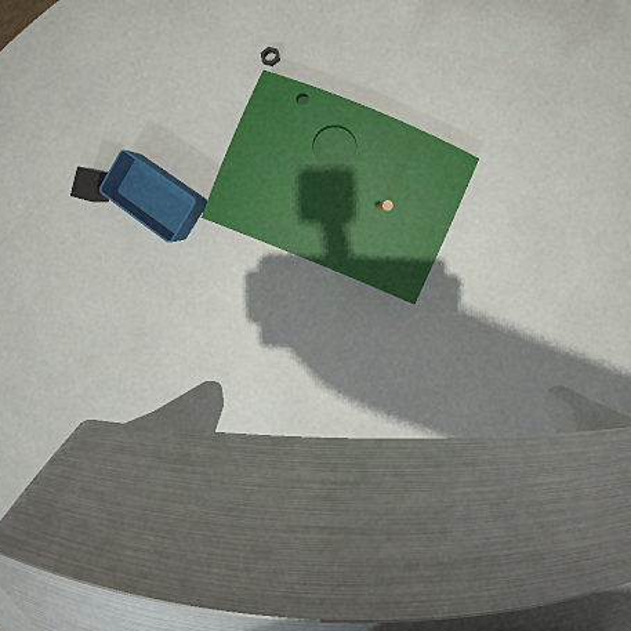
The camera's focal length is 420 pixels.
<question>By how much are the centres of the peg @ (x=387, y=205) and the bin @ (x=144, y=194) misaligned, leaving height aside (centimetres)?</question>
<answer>16.5 centimetres</answer>
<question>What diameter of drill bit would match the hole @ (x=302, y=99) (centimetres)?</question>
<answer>0.9 centimetres</answer>
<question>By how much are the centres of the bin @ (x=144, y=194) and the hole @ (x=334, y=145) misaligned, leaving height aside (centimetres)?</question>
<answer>13.6 centimetres</answer>
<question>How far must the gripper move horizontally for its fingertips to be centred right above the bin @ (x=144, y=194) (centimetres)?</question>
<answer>17.1 centimetres</answer>
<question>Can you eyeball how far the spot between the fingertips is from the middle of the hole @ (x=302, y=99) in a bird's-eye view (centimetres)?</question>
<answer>14.2 centimetres</answer>
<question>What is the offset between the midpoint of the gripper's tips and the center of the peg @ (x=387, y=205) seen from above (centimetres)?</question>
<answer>5.9 centimetres</answer>
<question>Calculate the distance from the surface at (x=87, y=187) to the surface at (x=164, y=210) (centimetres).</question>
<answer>6.5 centimetres</answer>
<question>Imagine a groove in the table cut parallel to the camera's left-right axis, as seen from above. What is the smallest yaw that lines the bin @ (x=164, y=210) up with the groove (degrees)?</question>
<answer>36°</answer>
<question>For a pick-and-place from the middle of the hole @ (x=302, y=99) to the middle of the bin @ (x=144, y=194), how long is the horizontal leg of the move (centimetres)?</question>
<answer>12.7 centimetres</answer>
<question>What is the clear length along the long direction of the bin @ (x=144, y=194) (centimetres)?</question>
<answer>7.1 centimetres</answer>
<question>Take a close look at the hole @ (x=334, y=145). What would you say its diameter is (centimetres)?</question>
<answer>3.0 centimetres</answer>
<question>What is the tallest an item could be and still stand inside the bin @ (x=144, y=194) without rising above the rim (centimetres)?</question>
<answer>2.5 centimetres</answer>
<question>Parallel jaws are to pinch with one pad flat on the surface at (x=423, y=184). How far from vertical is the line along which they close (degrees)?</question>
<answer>0°</answer>
